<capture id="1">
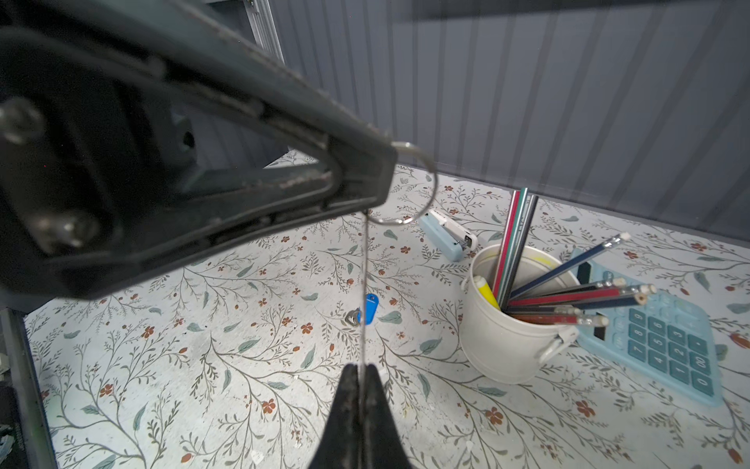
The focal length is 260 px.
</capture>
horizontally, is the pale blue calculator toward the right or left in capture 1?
right
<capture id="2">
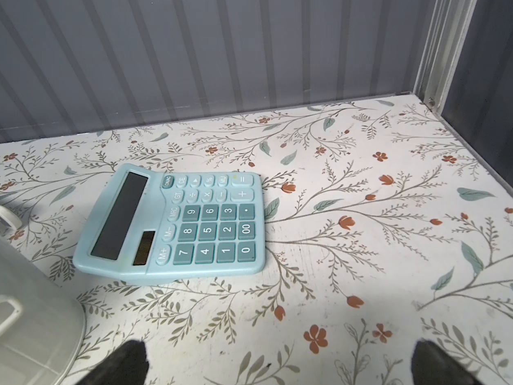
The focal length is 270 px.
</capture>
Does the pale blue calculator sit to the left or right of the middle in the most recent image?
left
